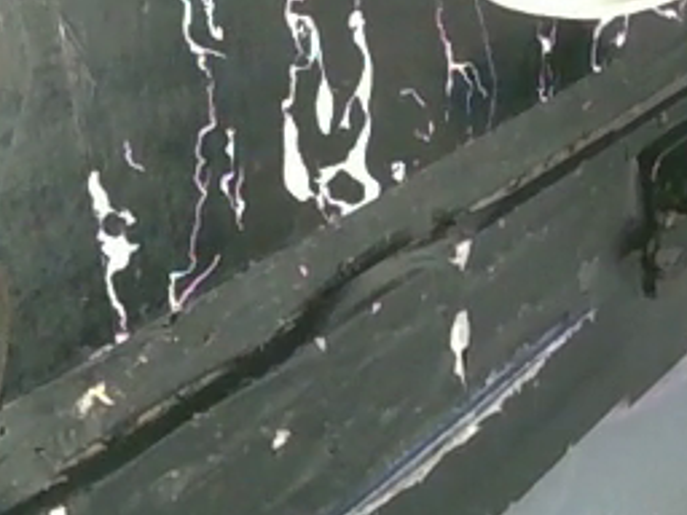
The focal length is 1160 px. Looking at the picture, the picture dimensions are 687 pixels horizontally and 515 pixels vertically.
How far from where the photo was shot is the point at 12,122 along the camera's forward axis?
0.830 ft

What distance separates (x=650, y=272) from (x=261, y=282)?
0.794 feet

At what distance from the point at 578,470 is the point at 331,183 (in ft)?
0.73

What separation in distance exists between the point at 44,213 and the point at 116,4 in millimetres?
51

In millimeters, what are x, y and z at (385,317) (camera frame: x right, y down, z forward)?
(14, 19, 380)

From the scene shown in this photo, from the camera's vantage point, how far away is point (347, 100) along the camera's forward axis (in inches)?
13.27

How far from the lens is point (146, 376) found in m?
0.30

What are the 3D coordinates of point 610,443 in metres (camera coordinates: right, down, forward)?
(0.119, 0.082, 0.522)

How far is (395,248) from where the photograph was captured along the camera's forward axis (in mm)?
376

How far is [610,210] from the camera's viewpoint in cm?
48.4

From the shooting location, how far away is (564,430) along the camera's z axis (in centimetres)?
48.4

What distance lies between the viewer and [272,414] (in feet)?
1.14

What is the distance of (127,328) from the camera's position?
11.51 inches

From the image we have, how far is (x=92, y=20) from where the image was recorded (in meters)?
0.26

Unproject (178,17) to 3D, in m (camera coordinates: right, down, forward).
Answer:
(-0.040, -0.059, 0.282)
